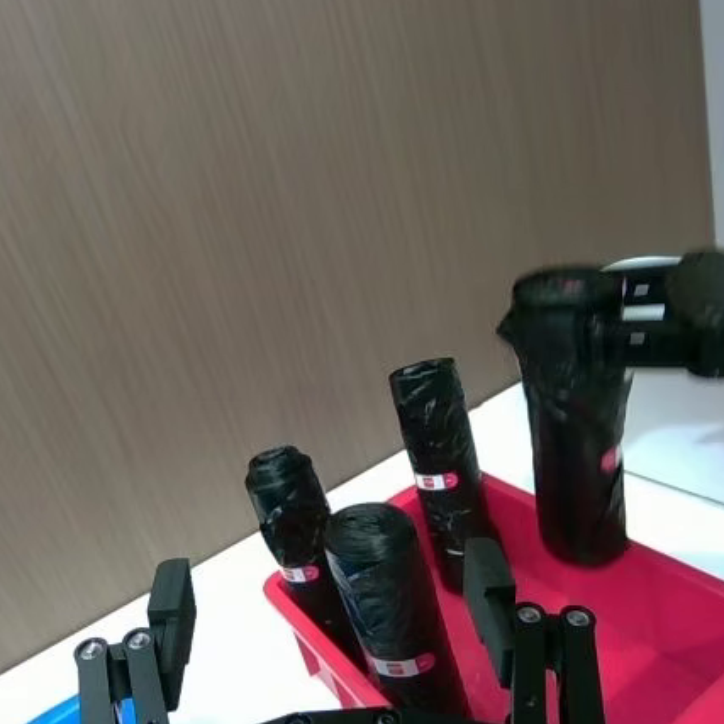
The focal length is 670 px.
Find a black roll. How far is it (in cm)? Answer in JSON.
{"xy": [372, 540], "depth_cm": 29.7}
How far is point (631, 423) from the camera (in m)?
0.51
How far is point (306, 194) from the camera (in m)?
0.59
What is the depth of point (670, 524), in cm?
47.9
